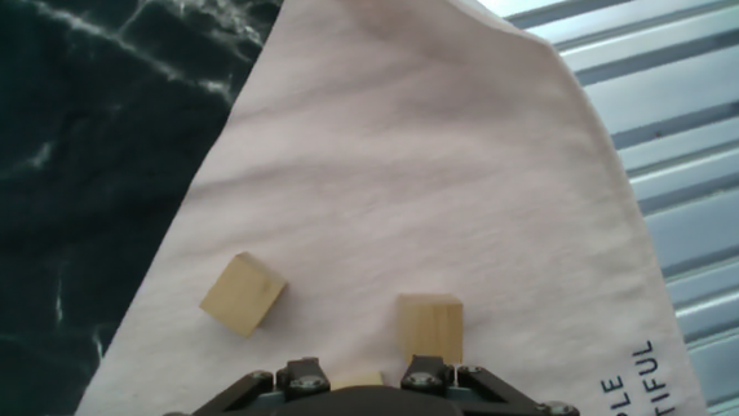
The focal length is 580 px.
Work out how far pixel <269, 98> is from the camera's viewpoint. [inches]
Pixel <269, 98> sits about 12.4 in away.
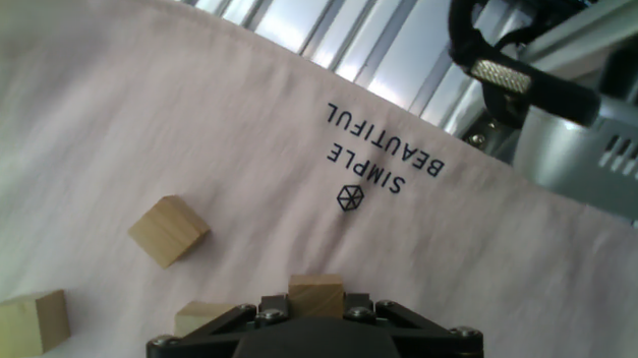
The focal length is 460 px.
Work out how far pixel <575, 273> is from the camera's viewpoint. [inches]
Pixel <575, 273> sits about 11.4 in away.
